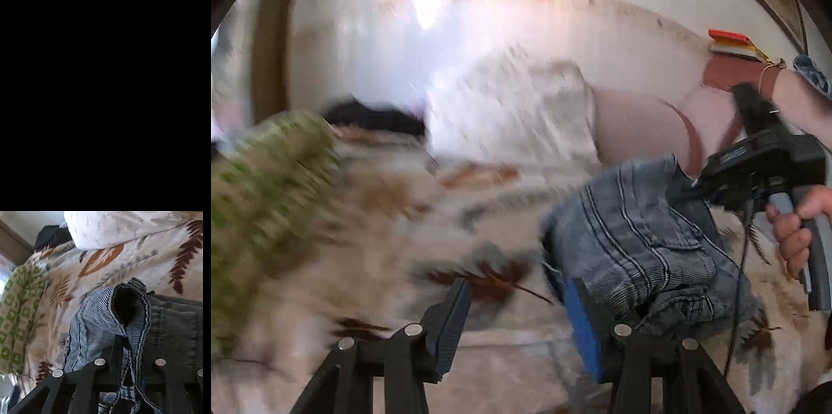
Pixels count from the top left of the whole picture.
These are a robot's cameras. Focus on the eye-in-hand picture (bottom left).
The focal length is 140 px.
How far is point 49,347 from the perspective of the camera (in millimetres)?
368

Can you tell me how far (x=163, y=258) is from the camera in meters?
0.239

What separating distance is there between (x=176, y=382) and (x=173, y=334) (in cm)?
10.0

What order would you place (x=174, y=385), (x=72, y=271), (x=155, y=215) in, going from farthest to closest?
(x=72, y=271) → (x=155, y=215) → (x=174, y=385)

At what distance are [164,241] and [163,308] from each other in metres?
0.190

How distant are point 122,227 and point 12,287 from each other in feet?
1.448

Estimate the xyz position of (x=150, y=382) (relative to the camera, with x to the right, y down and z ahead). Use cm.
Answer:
(2.5, 3.9, 6.5)

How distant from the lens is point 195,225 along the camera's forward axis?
0.697 ft

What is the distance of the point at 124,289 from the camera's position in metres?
0.096

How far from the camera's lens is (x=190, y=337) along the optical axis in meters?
0.134

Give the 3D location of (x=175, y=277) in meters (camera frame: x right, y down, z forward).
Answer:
(0.130, -0.062, 0.212)

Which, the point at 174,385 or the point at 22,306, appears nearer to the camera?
the point at 174,385

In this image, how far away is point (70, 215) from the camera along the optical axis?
38.8 centimetres

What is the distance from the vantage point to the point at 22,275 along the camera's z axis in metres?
0.482

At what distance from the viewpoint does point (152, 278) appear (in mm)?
244

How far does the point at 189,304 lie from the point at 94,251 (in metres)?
0.357

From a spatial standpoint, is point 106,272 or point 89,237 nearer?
point 106,272
